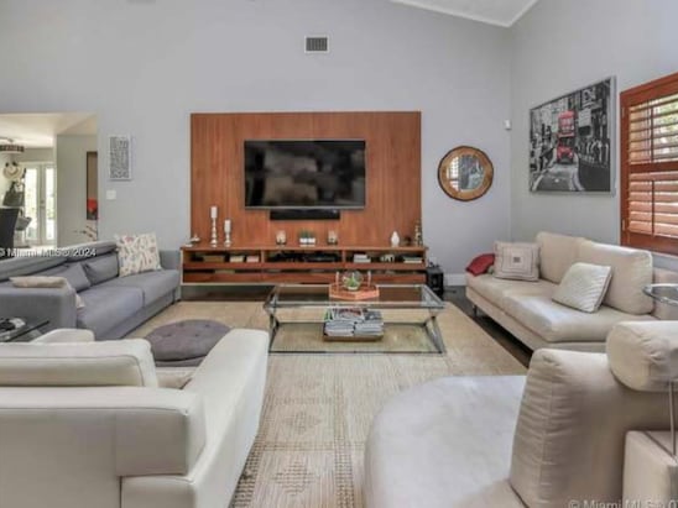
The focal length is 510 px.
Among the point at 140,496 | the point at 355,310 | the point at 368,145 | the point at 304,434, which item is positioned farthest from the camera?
the point at 368,145

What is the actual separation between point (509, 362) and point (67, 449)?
320cm

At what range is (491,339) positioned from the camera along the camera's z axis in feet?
14.7

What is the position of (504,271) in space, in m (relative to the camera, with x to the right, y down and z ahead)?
(1.58, 0.17, 4.93)

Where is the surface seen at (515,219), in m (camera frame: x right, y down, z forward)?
(2.28, -0.45, 6.66)

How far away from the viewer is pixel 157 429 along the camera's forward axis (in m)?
1.32

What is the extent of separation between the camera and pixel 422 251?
21.0 feet

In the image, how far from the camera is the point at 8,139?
9914mm

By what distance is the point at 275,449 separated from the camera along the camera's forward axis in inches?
97.5

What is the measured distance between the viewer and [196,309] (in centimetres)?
566

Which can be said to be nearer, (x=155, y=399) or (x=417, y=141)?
(x=155, y=399)

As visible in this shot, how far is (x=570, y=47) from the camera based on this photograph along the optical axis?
5.12m

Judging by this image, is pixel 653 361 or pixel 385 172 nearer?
pixel 653 361

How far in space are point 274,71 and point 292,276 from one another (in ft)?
8.73

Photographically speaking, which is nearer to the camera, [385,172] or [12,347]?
[12,347]

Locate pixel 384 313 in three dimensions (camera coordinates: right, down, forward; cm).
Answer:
(46, 61, 528)

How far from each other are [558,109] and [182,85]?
14.9ft

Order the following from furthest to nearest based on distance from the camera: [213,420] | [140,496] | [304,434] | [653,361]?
[304,434]
[213,420]
[140,496]
[653,361]

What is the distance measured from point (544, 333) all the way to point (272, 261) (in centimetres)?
378

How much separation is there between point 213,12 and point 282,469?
6.07 meters

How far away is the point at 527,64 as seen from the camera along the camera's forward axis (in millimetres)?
6140

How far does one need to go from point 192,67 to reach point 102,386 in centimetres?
602

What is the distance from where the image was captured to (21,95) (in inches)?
266
